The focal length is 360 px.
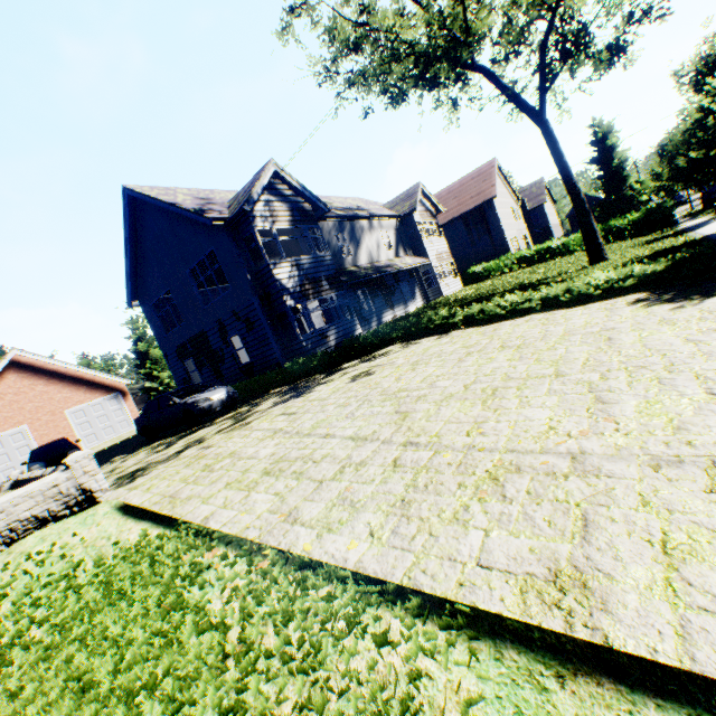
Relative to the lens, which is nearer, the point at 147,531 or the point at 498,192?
the point at 147,531

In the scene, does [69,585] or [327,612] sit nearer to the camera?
[327,612]

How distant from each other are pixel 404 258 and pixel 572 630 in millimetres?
24909

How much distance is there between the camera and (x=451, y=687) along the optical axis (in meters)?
1.98

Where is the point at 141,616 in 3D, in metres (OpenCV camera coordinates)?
(-1.98, 2.37, 3.28)

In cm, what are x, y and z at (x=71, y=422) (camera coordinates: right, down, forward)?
(-1963, 440, 2448)

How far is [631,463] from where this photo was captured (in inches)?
120

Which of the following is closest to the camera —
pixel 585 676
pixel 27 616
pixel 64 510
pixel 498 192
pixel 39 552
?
pixel 585 676

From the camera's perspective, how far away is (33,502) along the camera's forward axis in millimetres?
6336

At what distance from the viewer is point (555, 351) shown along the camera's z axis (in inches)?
261

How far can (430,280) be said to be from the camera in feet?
90.2

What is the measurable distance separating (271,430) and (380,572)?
5178 millimetres

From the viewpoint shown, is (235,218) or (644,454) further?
(235,218)

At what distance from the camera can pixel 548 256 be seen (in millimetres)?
30234

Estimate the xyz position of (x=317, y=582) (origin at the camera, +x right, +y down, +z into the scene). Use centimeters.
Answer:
(-35, 191, 305)

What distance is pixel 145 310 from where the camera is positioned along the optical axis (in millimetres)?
21453

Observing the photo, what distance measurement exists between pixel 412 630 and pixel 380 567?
497 millimetres

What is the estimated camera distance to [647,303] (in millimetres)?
7852

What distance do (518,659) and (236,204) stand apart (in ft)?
56.6

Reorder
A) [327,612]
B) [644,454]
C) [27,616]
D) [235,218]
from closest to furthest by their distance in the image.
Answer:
[327,612], [644,454], [27,616], [235,218]

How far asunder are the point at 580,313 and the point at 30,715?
10776 millimetres

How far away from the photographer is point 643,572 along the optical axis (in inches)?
83.4

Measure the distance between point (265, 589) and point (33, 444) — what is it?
1114 inches
